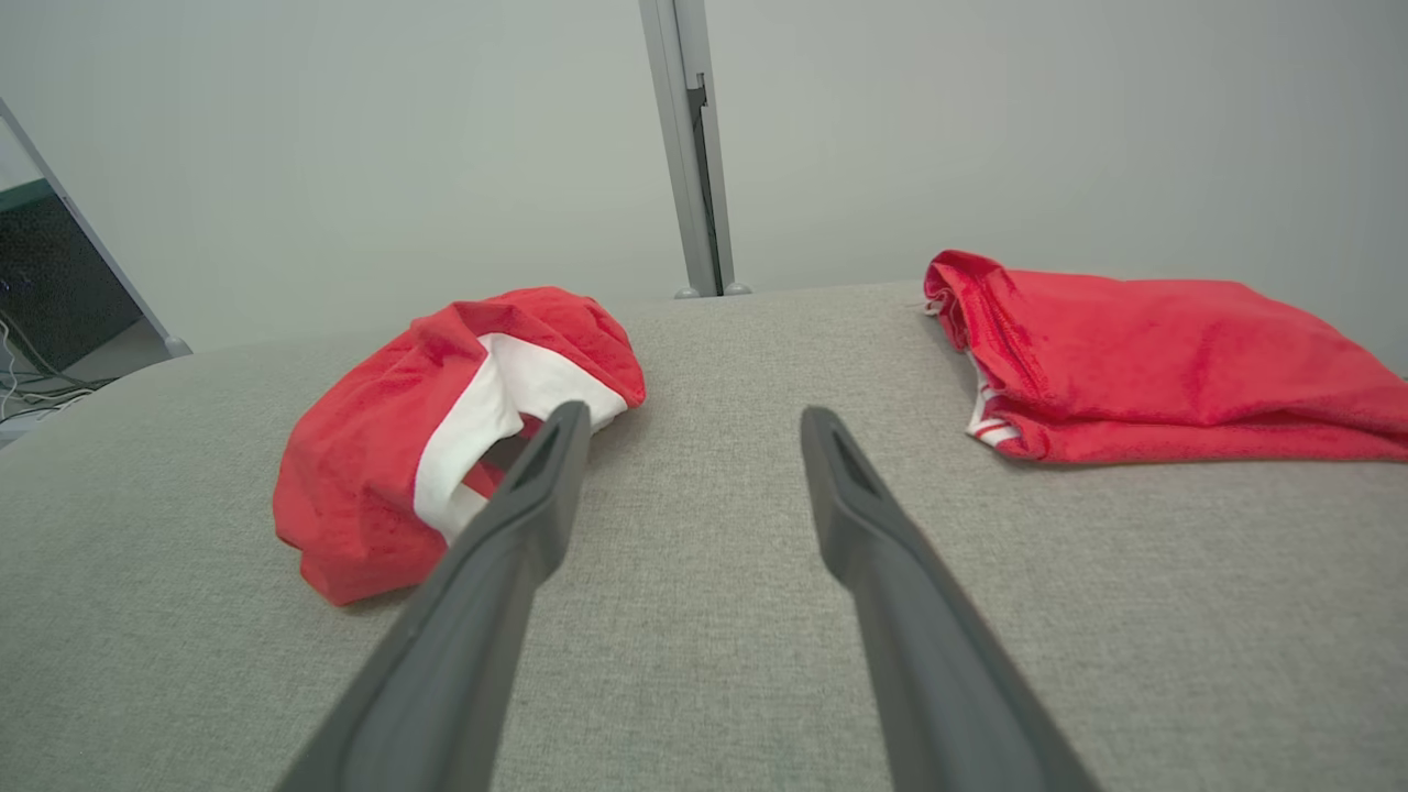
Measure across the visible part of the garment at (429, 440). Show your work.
Actual size ~ 17.4 cm
Opposite edges: (298, 547), (597, 304)
Apparent size = sqrt((597 - 298)**2 + (547 - 304)**2) = 385 px
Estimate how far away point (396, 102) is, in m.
0.646
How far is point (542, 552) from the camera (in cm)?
8.2
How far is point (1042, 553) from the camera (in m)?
0.204
